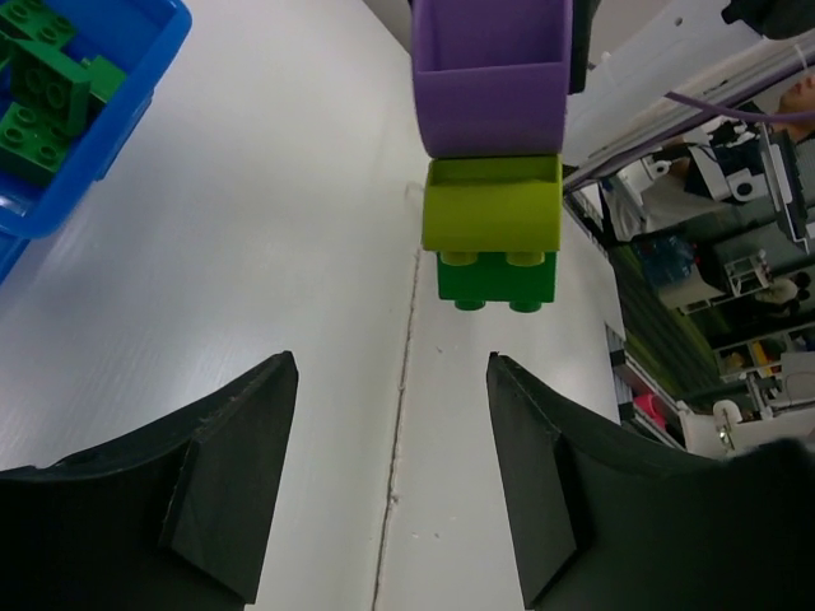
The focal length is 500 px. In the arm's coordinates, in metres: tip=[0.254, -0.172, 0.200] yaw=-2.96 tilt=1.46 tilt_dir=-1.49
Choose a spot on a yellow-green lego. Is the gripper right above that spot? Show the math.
Yellow-green lego: at (490, 204)
Where the gripper would land: (142, 477)
Gap right in the picture ≈ -0.017 m, after correcting for the viewing angle (in raw pixels, the point is right of the landing spot)
Gap up in the picture ≈ 0.017 m
Picture right, in the arm's axes = (cos(yaw), sin(yaw)) = (cos(-2.96), sin(-2.96)) = (-0.984, -0.181)
Picture up, in the arm's axes = (-sin(yaw), cos(yaw)) = (0.181, -0.984)
Move = gap right × picture right + gap up × picture up = -0.017 × (-0.984, -0.181) + 0.017 × (0.181, -0.984) = (0.020, -0.014) m
New position = tip + move = (0.254, -0.172) + (0.020, -0.014) = (0.274, -0.186) m
Distance to move = √(0.020² + (-0.014)²) = 0.024 m
Lined up (within 0.02 m)? 0.024 ≥ 0.02, so no
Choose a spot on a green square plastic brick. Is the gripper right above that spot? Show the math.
Green square plastic brick: at (49, 82)
Where the gripper would land: (142, 477)
Gap right in the picture ≈ -0.115 m
Gap up in the picture ≈ 0.187 m
Picture right, in the arm's axes = (cos(yaw), sin(yaw)) = (cos(-2.96), sin(-2.96)) = (-0.984, -0.181)
Picture up, in the arm's axes = (-sin(yaw), cos(yaw)) = (0.181, -0.984)
Move = gap right × picture right + gap up × picture up = -0.115 × (-0.984, -0.181) + 0.187 × (0.181, -0.984) = (0.147, -0.163) m
New position = tip + move = (0.254, -0.172) + (0.147, -0.163) = (0.401, -0.335) m
Distance to move = √(0.147² + (-0.163)²) = 0.219 m
Lined up (within 0.02 m)? 0.219 ≥ 0.02, so no
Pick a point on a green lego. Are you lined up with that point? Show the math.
Green lego: at (32, 145)
Where the gripper would land: (142, 477)
Gap right in the picture ≈ -0.110 m
Gap up in the picture ≈ 0.156 m
Picture right, in the arm's axes = (cos(yaw), sin(yaw)) = (cos(-2.96), sin(-2.96)) = (-0.984, -0.181)
Picture up, in the arm's axes = (-sin(yaw), cos(yaw)) = (0.181, -0.984)
Move = gap right × picture right + gap up × picture up = -0.110 × (-0.984, -0.181) + 0.156 × (0.181, -0.984) = (0.136, -0.134) m
New position = tip + move = (0.254, -0.172) + (0.136, -0.134) = (0.390, -0.306) m
Distance to move = √(0.136² + (-0.134)²) = 0.191 m
Lined up (within 0.02 m)? 0.191 ≥ 0.02, so no
